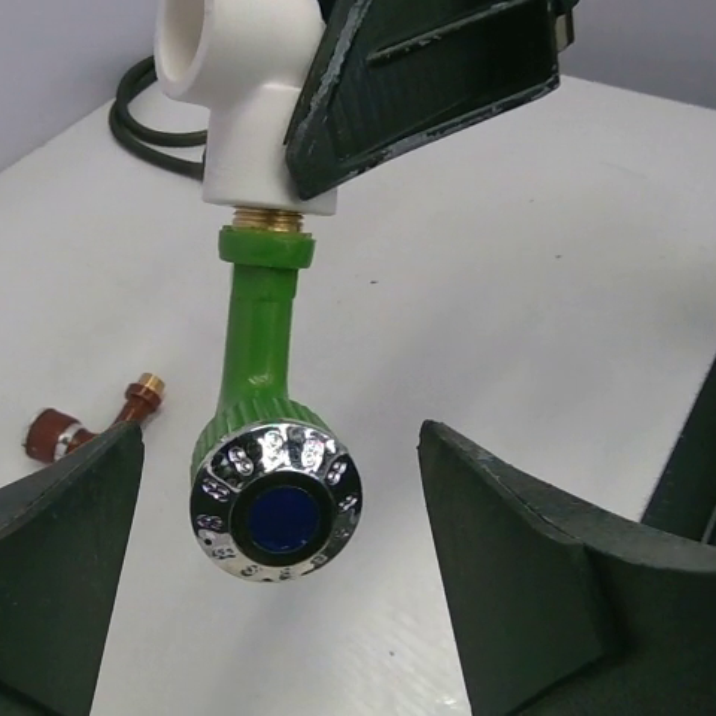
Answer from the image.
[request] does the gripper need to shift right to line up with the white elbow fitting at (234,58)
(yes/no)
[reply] no
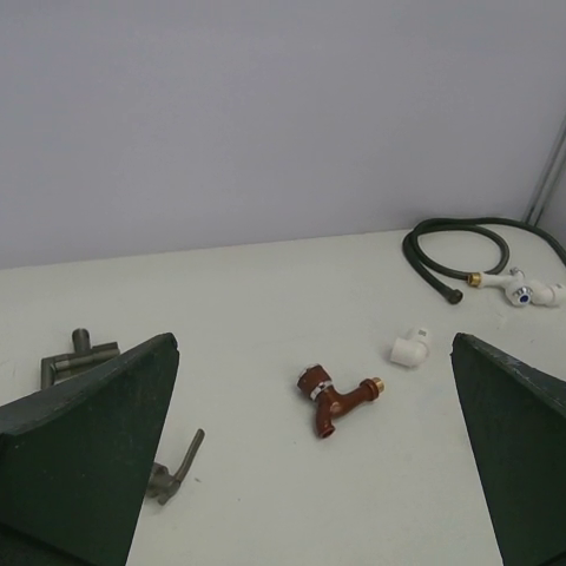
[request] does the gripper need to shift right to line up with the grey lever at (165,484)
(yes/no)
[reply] no
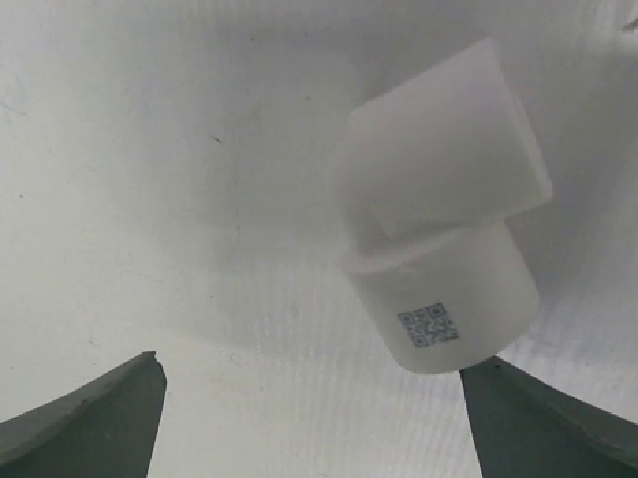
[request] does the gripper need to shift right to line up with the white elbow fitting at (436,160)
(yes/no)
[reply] yes
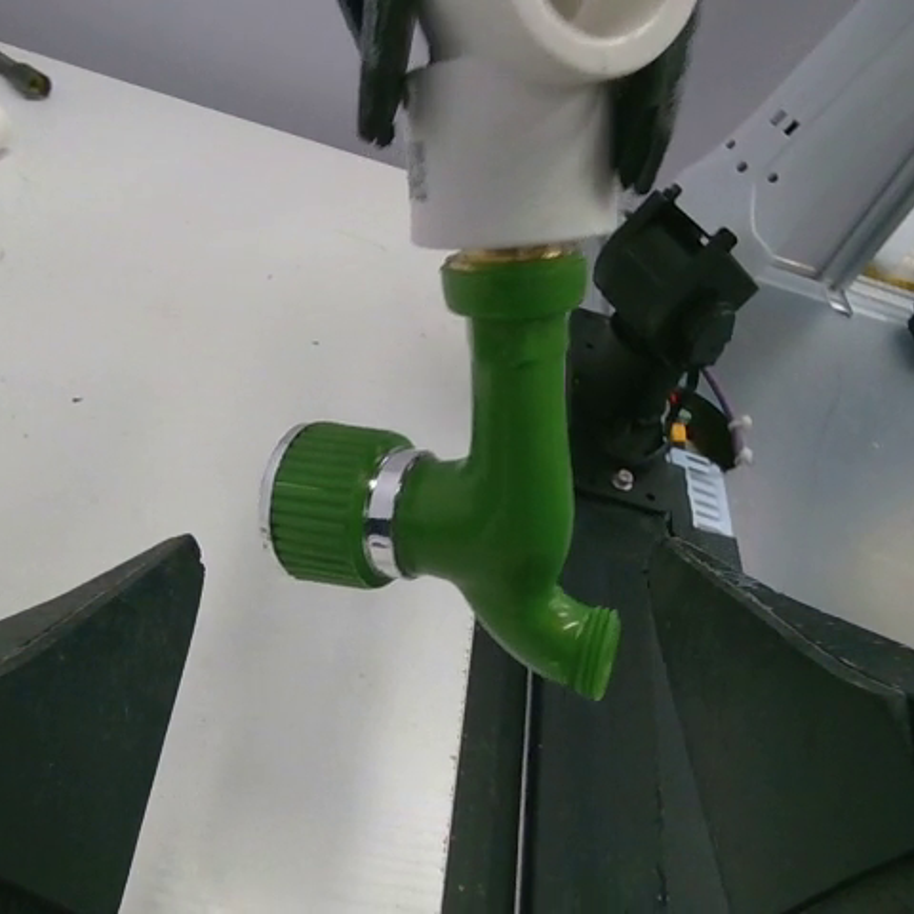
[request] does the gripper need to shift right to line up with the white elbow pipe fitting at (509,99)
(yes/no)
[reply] yes
